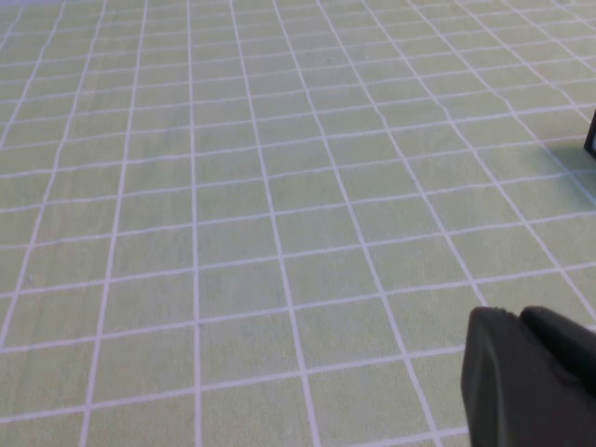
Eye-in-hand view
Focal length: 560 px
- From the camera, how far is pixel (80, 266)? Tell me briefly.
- Close to 31.8 centimetres.
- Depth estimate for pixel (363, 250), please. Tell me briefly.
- I'd say 31.3 centimetres.
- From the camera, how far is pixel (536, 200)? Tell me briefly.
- It's about 33.9 centimetres away.
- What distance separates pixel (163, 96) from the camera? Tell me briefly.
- Somewhere near 47.6 centimetres.
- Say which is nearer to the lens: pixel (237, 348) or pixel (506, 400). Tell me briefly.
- Looks like pixel (506, 400).
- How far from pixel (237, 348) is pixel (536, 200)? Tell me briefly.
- Somewhere around 20.0 centimetres.
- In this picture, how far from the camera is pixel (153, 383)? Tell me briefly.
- Roughly 25.4 centimetres from the viewpoint.
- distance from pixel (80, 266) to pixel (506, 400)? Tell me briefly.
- Looks like 28.4 centimetres.
